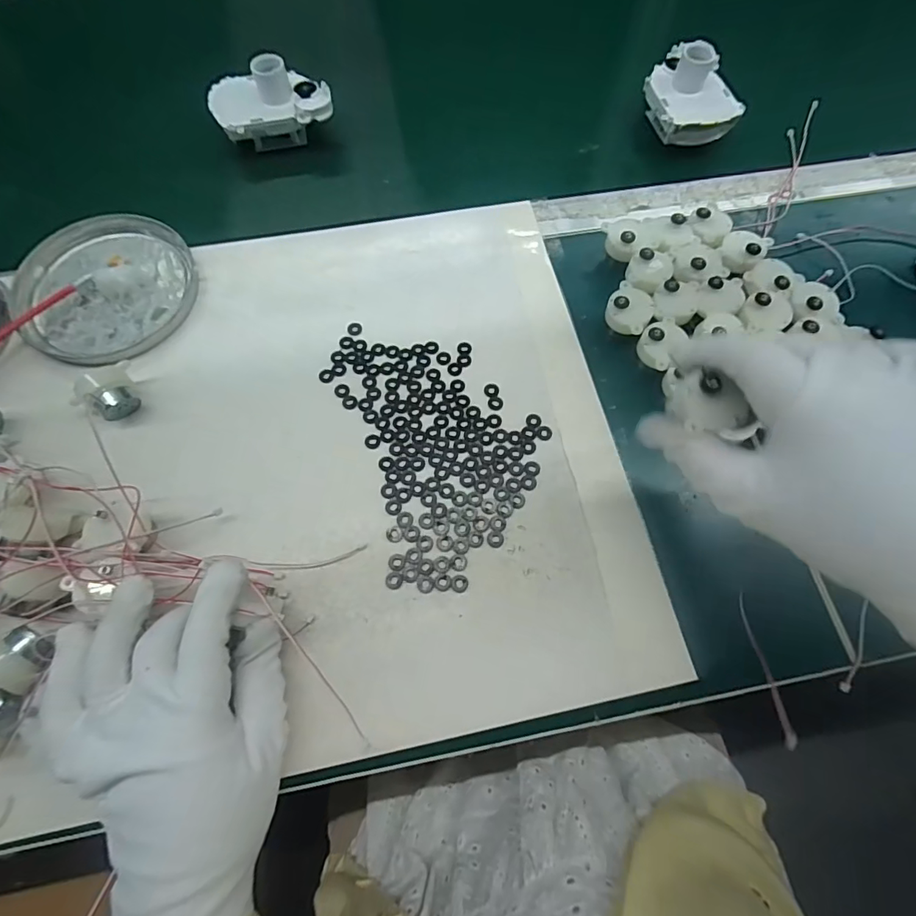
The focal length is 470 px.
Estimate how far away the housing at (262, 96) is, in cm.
41.9
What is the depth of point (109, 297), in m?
0.354
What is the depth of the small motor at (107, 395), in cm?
31.7
